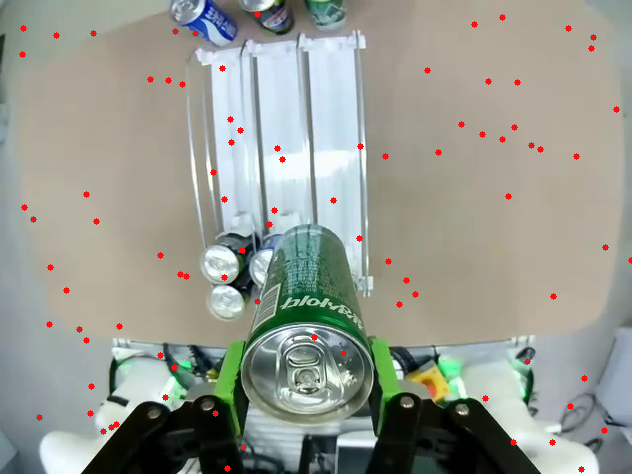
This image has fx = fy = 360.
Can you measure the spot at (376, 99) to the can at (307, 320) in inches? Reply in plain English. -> Approximately 17.2 inches.
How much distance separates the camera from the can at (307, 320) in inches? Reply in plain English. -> Estimated at 4.7 inches.
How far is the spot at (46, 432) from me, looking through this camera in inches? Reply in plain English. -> Maybe 93.8 inches.
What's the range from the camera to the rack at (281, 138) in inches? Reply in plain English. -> Close to 19.7 inches.
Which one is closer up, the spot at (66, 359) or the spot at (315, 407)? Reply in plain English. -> The spot at (315, 407), it seems.
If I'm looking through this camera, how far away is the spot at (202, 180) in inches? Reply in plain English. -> The spot at (202, 180) sits about 21.1 inches away.
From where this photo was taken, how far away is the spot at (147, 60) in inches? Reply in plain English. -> It's 19.1 inches away.
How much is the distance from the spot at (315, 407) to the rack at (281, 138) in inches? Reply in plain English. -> 17.3 inches or so.
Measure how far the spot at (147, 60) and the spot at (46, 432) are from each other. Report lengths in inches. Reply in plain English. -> It's about 143.7 inches.
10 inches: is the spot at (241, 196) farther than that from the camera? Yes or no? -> Yes.
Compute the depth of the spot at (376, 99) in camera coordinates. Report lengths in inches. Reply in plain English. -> It's roughly 18.7 inches from the lens.
